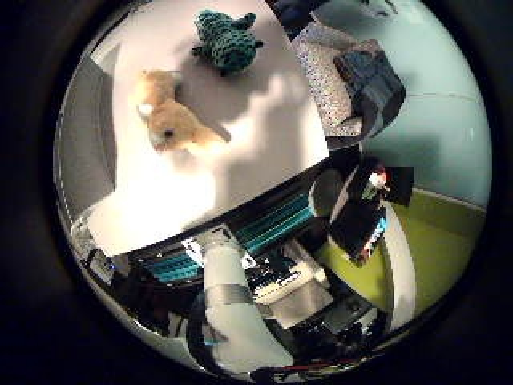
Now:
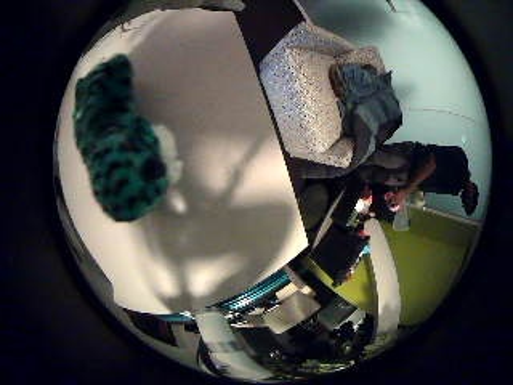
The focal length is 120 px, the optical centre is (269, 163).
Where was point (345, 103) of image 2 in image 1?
[352, 85]
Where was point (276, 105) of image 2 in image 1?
hidden
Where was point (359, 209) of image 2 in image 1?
[374, 183]
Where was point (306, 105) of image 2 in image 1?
[320, 85]
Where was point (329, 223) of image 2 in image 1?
[344, 199]
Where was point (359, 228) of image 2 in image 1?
[375, 201]
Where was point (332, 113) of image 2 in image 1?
[342, 93]
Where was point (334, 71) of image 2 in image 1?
[339, 60]
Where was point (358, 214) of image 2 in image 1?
[372, 187]
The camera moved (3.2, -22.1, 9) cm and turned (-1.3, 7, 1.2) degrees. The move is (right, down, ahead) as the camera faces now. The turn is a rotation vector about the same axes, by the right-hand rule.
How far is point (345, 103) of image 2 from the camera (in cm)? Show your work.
Same point in image 1: (352, 85)
Lens distortion: too large to triangulate
Depth by eye ~ 69.5 cm
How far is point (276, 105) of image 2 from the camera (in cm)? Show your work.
Same point in image 1: hidden, so can't triangulate
Depth by eye ~ 80.7 cm
